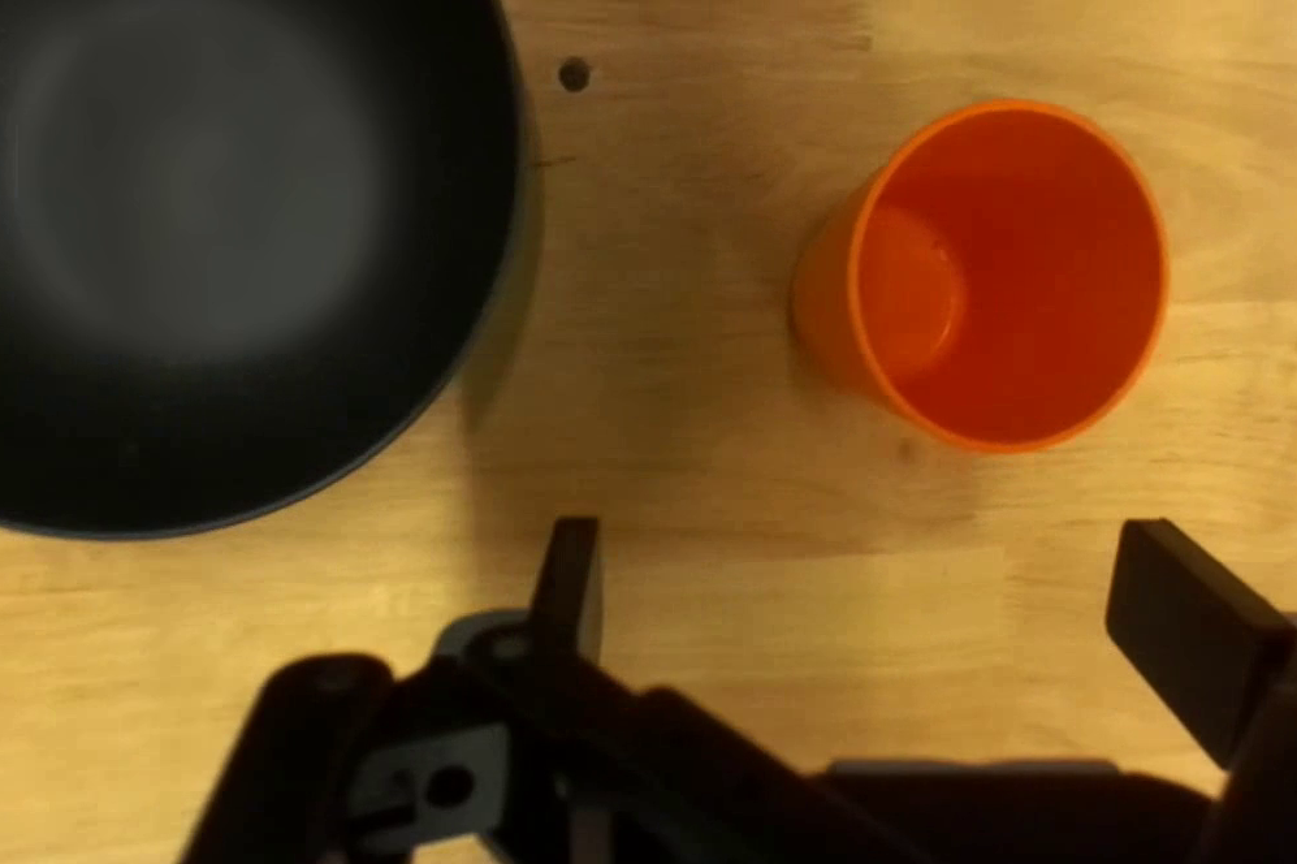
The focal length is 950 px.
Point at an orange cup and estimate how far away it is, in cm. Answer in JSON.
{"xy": [977, 293], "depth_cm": 29.7}
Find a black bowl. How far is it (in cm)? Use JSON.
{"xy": [186, 217], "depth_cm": 26.5}
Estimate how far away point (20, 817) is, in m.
0.278
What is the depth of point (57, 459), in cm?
23.6
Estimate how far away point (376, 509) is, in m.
0.284
